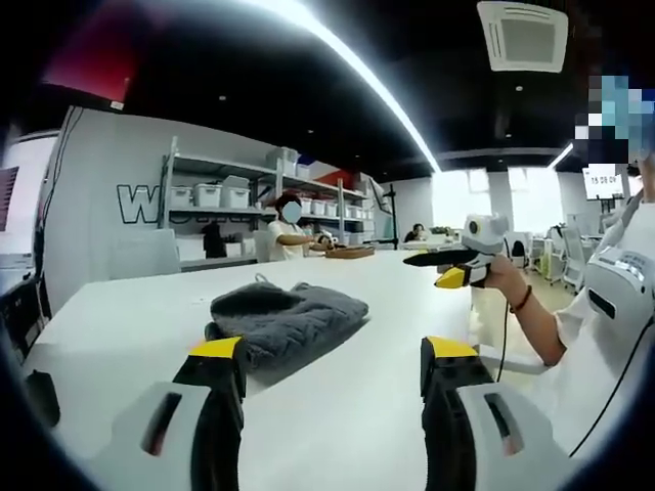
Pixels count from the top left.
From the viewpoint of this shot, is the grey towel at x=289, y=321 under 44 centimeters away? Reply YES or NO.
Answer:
YES.
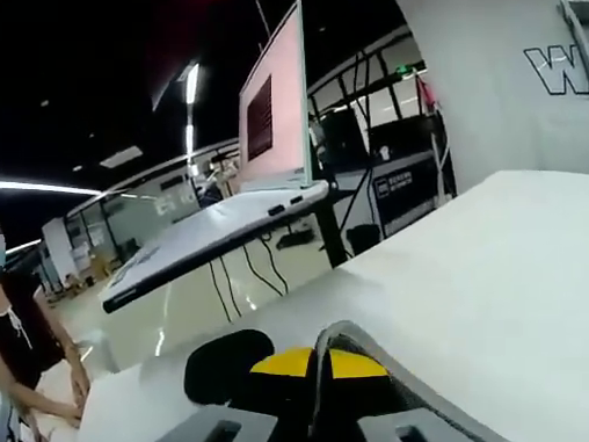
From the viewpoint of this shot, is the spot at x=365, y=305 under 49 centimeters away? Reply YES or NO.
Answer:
YES.
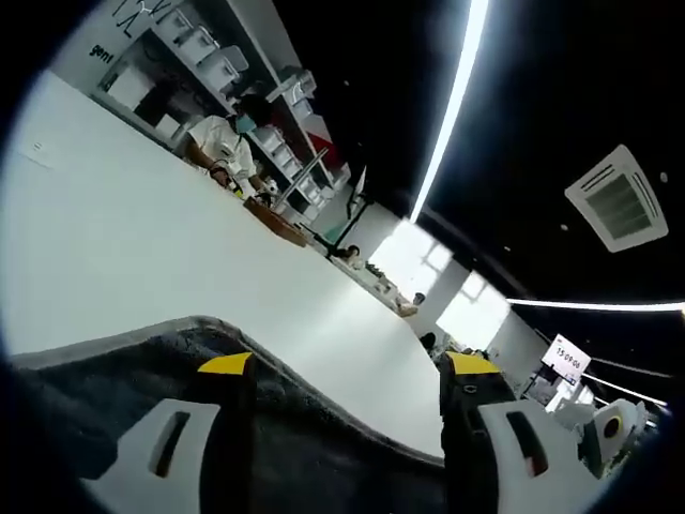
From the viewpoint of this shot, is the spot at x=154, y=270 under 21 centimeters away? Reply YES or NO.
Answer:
YES.
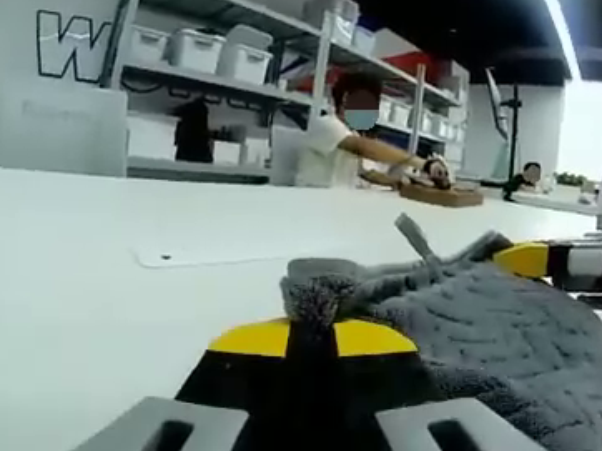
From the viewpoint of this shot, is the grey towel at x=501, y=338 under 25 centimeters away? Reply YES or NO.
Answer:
YES.
